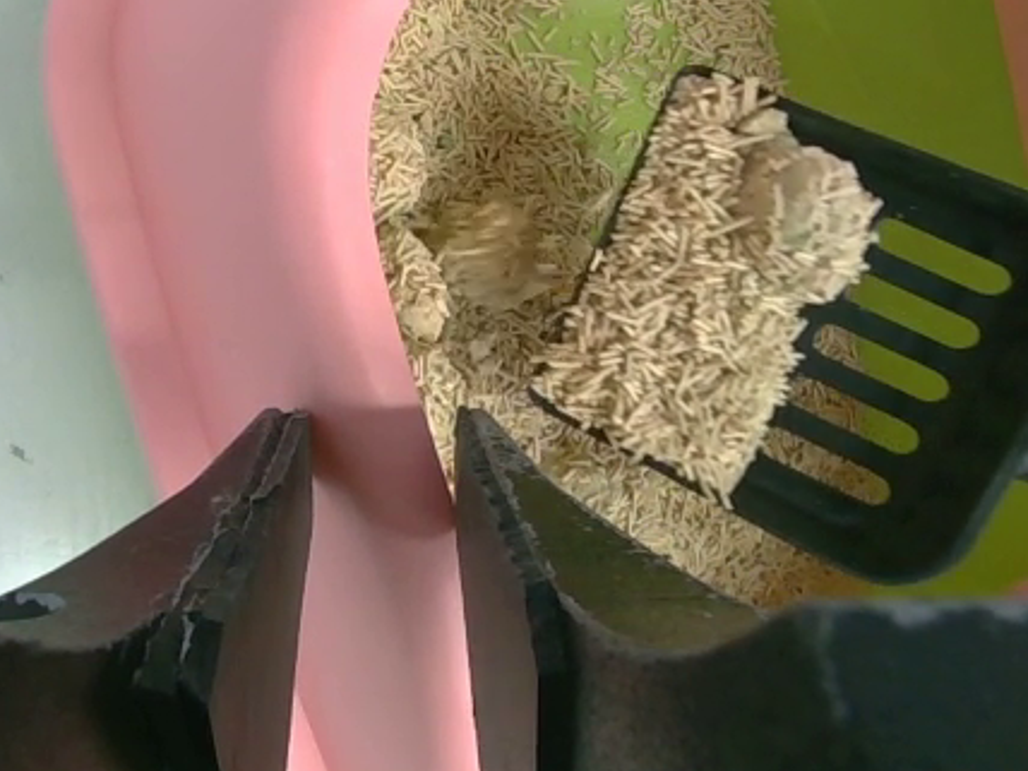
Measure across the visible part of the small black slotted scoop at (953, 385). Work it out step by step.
Real size ≈ 9.7 cm
Edge pixels: (933, 573), (977, 175)
Apparent size = √((977 - 933)² + (573 - 175)²) = 400 px
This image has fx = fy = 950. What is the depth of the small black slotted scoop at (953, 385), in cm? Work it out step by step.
Distance from the camera = focal length · real size / apparent size = 950 · 9.7 / 400 = 23.0 cm
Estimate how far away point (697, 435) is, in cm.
23.2
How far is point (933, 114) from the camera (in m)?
0.30
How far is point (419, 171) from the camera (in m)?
0.26
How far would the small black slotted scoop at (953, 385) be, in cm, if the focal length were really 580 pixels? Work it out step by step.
Distance from the camera = focal length · real size / apparent size = 580 · 9.7 / 400 = 14.1 cm
